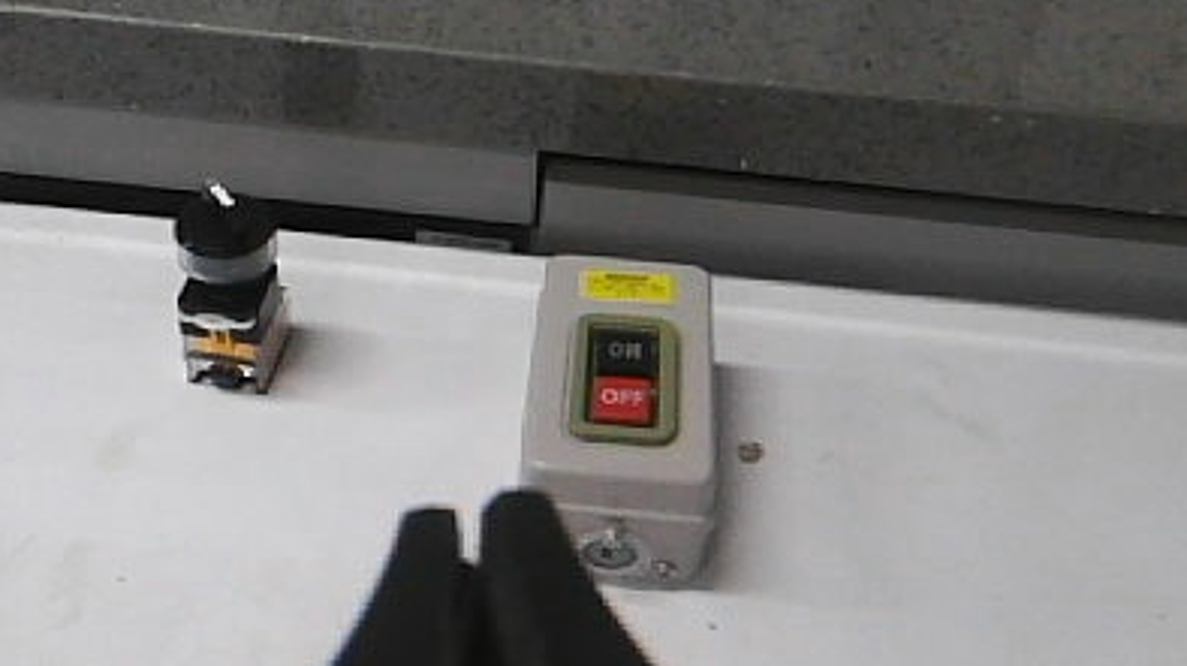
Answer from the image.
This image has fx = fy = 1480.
The distance between the lens and the grey switch box near (616, 432) is 45 centimetres.
For the grey switch box near (616, 432), the width is 6 centimetres.
The span of the grey switch box near (616, 432) along its longest direction is 11 centimetres.
